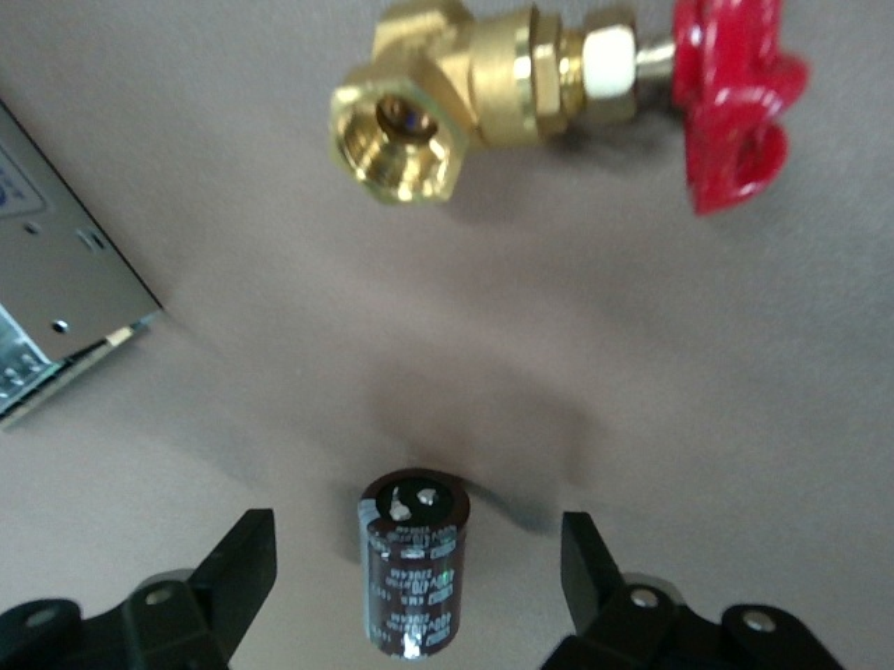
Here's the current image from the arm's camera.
If the valve handle were moved to the other side of the dark electrolytic capacitor, which way would it travel in the picture, left or right?
[a] right
[b] left
Answer:
b
If a printer prints this photo starting from its top edge, which of the valve handle or the dark electrolytic capacitor gets printed first?
[a] the valve handle
[b] the dark electrolytic capacitor
Answer:
a
Approaching the valve handle to sweep it over to the dark electrolytic capacitor: come at it from the right or left, in camera terms?
[a] left
[b] right
Answer:
b
